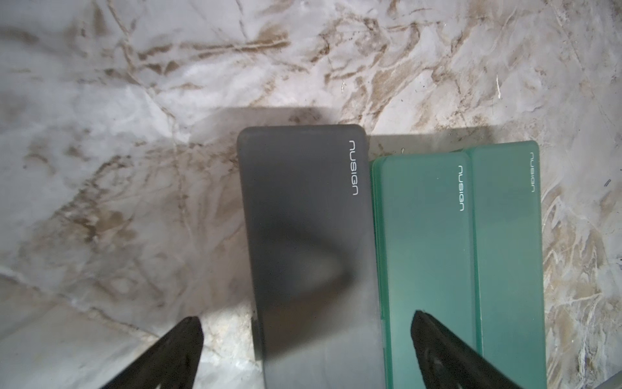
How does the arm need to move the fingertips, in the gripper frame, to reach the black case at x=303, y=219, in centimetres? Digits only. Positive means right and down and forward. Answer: (-0.2, -3.3, 2.9)
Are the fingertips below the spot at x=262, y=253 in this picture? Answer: yes
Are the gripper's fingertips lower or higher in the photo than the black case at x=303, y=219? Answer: lower
